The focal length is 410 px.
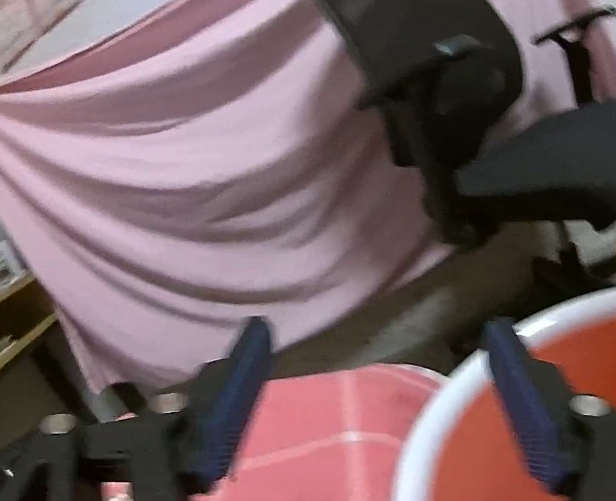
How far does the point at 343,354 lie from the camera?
1154mm

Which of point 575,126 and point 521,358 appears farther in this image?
point 575,126

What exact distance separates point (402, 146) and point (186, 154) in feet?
1.804

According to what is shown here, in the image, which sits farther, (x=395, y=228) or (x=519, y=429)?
(x=395, y=228)

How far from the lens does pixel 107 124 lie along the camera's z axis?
96.8cm

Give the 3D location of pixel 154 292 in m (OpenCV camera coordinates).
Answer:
(-0.417, 0.117, 1.045)

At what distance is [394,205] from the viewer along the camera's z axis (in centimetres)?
97.6

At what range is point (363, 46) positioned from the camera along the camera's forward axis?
0.648 metres

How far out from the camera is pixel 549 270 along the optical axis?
0.933 meters

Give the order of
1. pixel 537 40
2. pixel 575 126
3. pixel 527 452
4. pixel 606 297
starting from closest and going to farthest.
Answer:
pixel 527 452, pixel 606 297, pixel 575 126, pixel 537 40

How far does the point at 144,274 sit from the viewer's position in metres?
1.034

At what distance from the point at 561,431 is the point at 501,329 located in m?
0.040

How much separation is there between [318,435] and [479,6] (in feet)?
3.080

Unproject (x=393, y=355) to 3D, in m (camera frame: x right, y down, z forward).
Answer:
(0.243, 0.311, 1.151)

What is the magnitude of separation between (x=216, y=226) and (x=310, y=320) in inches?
13.14

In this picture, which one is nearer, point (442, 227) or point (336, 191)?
point (442, 227)

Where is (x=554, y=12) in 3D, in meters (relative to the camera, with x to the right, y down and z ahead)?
(0.644, -0.638, 0.805)

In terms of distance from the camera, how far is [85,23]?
93.2 centimetres

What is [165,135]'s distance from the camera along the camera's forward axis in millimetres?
971

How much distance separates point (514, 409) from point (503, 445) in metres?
0.223

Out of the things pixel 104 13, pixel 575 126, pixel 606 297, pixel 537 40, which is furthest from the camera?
pixel 104 13

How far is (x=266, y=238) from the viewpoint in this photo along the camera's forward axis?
3.312ft

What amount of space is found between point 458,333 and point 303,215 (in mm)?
551
